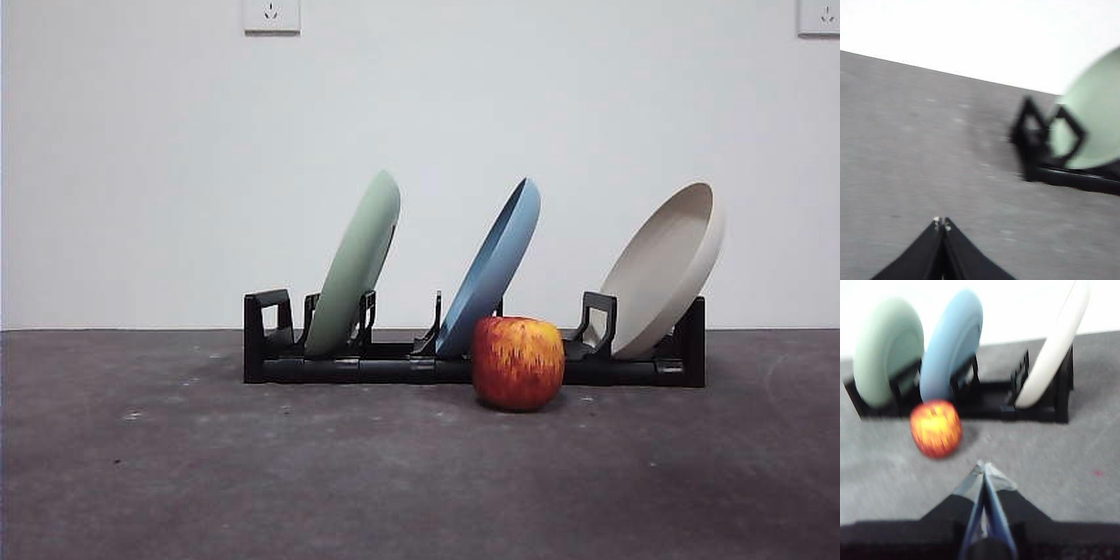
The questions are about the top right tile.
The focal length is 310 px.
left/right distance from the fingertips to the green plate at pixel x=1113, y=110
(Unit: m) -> 0.233 meters to the right
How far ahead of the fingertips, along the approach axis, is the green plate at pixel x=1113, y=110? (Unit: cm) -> 31.4 centimeters
